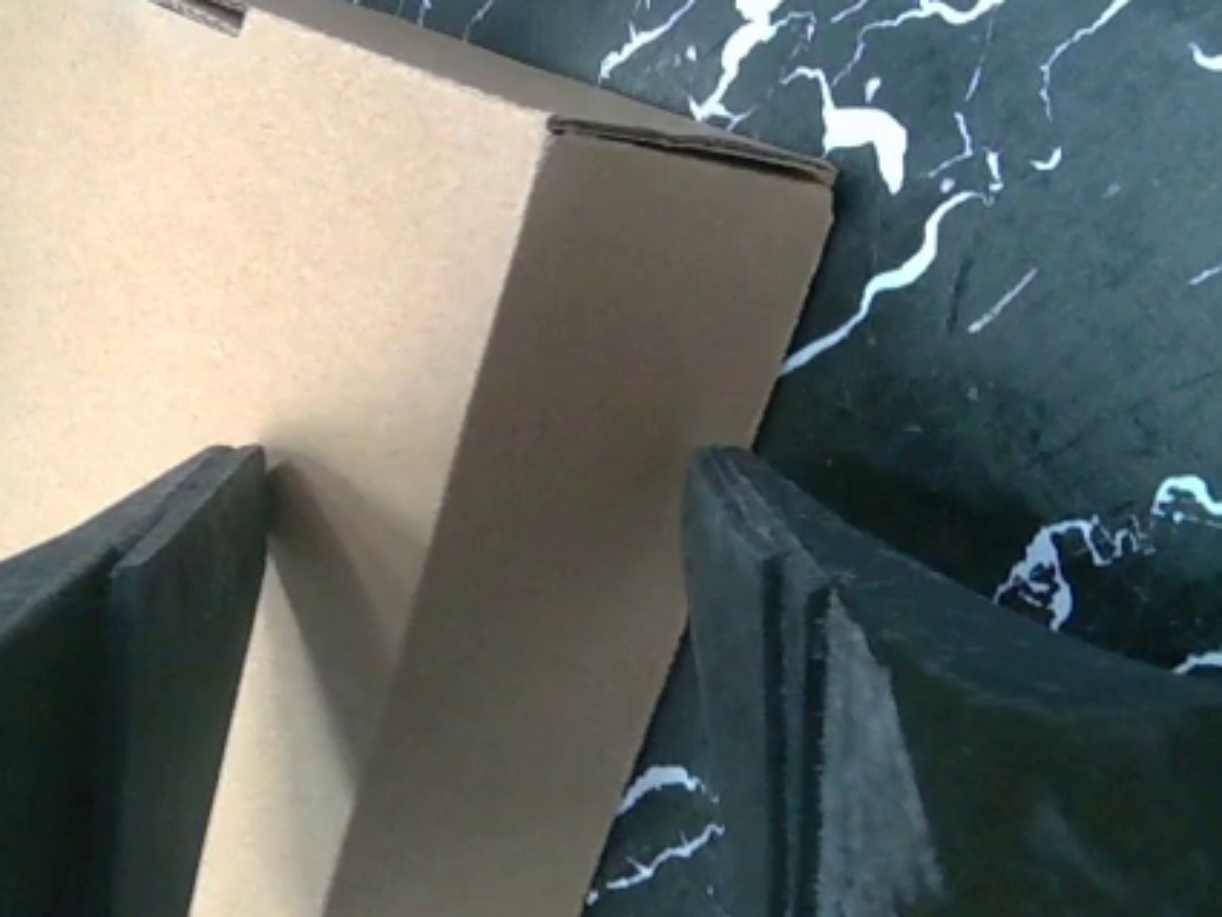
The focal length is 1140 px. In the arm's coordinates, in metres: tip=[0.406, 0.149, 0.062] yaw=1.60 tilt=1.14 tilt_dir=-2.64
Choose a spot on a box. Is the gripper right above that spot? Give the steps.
Box: at (219, 202)
Spot straight below the gripper: (469, 468)
Gap right in the image ~ -0.031 m
Gap up in the image ~ 0.037 m
Image right, in the arm's axes = (cos(yaw), sin(yaw)) = (cos(1.60), sin(1.60)) = (-0.029, 1.000)
Image up, in the arm's axes = (-sin(yaw), cos(yaw)) = (-1.000, -0.029)
Move = gap right * image right + gap up * image up = -0.031 * (-0.029, 1.000) + 0.037 * (-1.000, -0.029) = (-0.036, -0.032) m
New position = tip + move = (0.406, 0.149) + (-0.036, -0.032) = (0.370, 0.117) m
Distance to move = sqrt((-0.036)**2 + (-0.032)**2) = 0.048 m
Lined up (within 0.02 m)? 0.048 >= 0.02, so no
